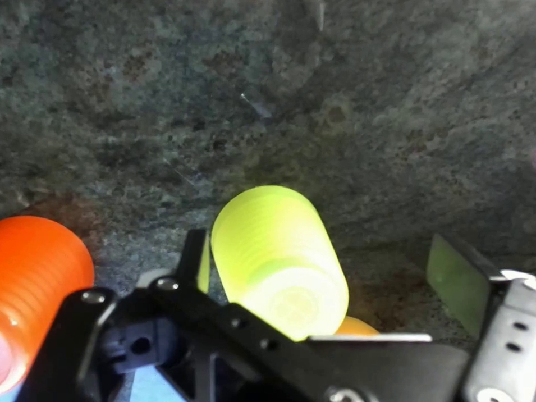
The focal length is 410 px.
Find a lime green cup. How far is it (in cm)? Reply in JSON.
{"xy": [273, 249], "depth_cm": 20.1}
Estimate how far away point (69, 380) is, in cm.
8.1
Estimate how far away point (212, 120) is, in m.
0.249
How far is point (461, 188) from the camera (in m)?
0.280
